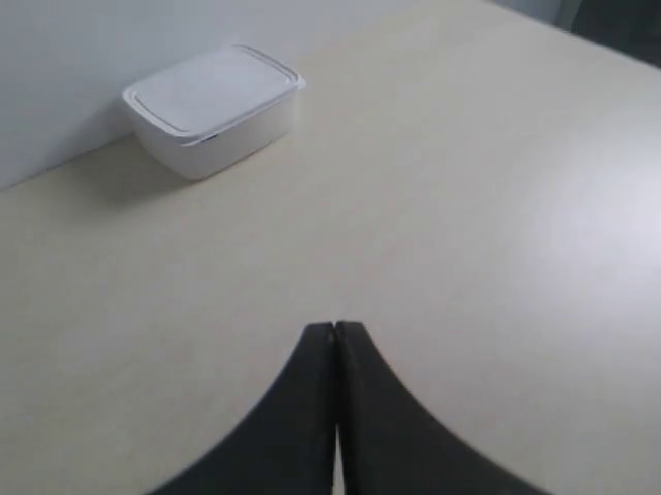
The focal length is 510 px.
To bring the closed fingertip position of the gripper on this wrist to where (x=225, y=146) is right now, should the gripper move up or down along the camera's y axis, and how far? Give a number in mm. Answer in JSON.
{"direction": "up", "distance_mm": 119}

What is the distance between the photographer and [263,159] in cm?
60.9

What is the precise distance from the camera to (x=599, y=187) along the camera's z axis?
587mm

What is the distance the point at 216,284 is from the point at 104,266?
11.0cm

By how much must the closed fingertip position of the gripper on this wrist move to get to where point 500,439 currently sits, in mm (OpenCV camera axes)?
(127, 129, 264)

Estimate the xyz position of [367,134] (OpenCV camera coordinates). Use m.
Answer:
(0.049, -0.115, 0.649)

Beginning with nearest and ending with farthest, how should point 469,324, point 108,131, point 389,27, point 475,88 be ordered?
point 469,324 → point 108,131 → point 475,88 → point 389,27

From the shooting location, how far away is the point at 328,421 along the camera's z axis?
8.8 centimetres

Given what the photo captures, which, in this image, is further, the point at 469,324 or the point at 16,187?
the point at 16,187

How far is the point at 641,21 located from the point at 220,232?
163.5cm

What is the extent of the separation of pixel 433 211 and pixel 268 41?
1.142 ft

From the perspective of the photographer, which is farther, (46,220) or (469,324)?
(46,220)

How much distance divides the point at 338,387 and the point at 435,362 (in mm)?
348

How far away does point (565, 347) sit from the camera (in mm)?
440

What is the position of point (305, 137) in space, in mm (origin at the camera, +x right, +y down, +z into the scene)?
(-30, -110, 642)

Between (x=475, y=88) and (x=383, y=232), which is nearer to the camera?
(x=383, y=232)

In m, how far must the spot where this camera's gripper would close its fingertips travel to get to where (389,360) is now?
0.322

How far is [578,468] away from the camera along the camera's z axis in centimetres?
37.0

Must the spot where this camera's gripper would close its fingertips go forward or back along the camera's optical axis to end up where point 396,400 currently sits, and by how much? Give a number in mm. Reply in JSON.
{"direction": "back", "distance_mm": 37}

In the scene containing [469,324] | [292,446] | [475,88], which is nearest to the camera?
[292,446]

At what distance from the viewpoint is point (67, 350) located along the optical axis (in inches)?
16.80

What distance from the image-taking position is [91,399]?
398mm

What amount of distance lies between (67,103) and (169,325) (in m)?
0.284

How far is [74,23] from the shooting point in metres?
0.512

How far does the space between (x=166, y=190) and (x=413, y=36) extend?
500mm

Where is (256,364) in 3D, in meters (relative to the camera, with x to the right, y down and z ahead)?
(-0.059, 0.116, 0.421)

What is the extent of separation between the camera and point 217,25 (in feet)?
2.078
